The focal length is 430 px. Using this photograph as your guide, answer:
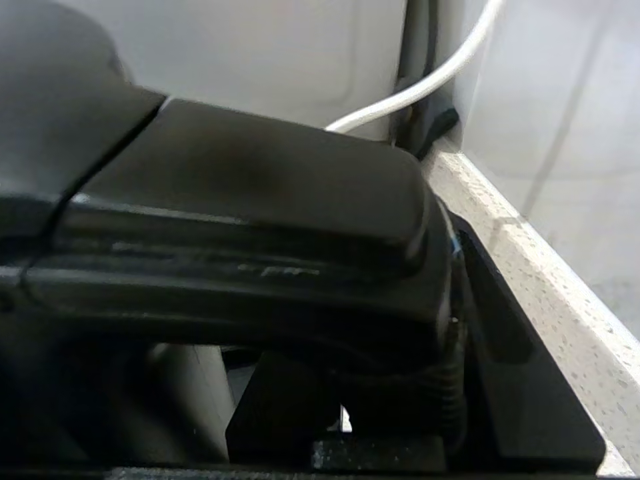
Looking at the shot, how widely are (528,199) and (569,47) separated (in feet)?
0.305

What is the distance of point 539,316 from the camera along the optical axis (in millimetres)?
255

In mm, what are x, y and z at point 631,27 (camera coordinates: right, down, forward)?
(146, -100, 188)

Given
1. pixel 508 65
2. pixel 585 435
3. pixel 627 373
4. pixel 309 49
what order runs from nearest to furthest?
pixel 585 435
pixel 627 373
pixel 508 65
pixel 309 49

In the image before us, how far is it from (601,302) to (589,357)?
0.103ft

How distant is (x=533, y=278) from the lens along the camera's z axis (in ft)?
0.851

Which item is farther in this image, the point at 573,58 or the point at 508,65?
the point at 508,65

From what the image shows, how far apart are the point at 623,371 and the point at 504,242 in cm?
10.9

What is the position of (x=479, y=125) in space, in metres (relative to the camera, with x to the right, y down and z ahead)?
(0.121, -0.086, 0.317)

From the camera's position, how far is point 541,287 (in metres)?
0.253

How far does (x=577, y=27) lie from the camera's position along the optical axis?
0.219 metres

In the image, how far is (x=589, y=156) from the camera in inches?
8.66

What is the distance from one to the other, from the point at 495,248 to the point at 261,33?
0.745 feet

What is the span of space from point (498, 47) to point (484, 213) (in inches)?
4.50

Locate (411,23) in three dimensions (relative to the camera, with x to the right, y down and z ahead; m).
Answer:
(0.072, -0.168, 0.331)

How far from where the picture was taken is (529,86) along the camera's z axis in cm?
25.9

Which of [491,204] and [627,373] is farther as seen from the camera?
[491,204]

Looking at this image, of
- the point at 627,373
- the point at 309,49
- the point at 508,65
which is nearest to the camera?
the point at 627,373

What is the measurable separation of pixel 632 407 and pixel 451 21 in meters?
0.289

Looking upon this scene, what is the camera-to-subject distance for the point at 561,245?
24.9 centimetres

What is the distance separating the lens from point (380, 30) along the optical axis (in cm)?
32.9

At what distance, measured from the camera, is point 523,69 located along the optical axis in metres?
0.263

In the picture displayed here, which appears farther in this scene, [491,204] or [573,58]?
[491,204]
